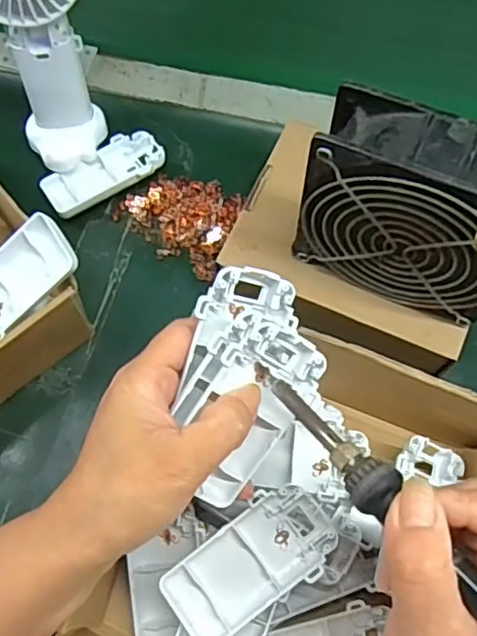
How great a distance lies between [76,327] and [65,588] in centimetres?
18.1

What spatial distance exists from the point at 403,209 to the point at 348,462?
5.31 inches

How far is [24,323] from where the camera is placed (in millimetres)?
366

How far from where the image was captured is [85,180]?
480 mm

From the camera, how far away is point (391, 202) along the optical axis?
320mm

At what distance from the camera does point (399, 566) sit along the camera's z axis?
22.7cm

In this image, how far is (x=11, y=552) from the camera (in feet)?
0.914

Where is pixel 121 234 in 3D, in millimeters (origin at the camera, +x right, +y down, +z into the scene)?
(-90, -64, 469)

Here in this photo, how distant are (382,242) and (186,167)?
0.204 metres

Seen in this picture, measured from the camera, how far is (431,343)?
392 mm

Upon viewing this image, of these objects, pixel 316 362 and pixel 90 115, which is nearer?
pixel 316 362

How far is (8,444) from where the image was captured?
0.409 metres

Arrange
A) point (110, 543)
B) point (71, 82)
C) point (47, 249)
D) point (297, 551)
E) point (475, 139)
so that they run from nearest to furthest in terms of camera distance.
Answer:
point (110, 543), point (475, 139), point (297, 551), point (47, 249), point (71, 82)

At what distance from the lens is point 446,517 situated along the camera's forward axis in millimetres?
238

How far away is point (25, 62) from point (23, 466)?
11.11 inches

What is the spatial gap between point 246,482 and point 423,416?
143mm

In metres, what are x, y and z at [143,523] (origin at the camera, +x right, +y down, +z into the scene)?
(-0.043, 0.092, 0.270)

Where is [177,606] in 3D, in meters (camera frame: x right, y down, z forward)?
(-0.033, 0.157, 0.327)

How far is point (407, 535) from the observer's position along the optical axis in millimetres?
232

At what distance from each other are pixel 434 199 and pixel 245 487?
17.0 centimetres

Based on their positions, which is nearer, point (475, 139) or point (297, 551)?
point (475, 139)

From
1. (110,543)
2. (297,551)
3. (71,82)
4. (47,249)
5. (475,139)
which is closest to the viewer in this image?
(110,543)
